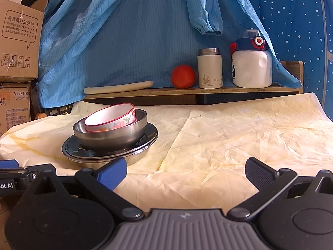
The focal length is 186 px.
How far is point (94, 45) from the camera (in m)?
0.525
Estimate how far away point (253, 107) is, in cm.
45.5
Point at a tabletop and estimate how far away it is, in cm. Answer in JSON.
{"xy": [234, 140], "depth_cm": 30.5}
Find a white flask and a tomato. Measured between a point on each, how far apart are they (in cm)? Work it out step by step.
White flask: pixel (210, 69), depth ≈ 46.8 cm
Tomato: pixel (183, 76), depth ≈ 49.6 cm
Difference across the image ≈ 7.2 cm
Depth difference = 49.6 - 46.8 = 2.8 cm
Total distance = √(difference across the image² + depth difference²) = √(7.2² + 2.8²) = 7.7 cm
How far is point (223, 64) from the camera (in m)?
0.520
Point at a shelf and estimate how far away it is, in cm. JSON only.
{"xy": [191, 91], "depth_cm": 49.5}
